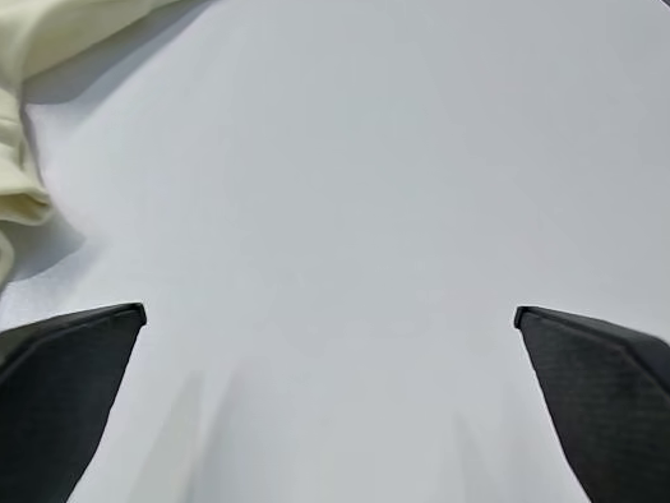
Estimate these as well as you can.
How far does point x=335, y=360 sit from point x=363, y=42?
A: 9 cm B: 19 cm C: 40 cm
B
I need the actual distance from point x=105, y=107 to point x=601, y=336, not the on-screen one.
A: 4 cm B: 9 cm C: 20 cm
C
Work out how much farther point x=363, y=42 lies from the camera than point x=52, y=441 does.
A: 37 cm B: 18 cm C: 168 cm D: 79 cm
B
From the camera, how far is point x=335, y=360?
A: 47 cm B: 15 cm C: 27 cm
B
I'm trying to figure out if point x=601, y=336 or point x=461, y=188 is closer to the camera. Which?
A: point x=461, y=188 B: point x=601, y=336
B
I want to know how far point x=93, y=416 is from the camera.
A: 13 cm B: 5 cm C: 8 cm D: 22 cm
C
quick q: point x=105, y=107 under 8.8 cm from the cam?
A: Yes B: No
B
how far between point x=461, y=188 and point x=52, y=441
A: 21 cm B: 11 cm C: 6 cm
A
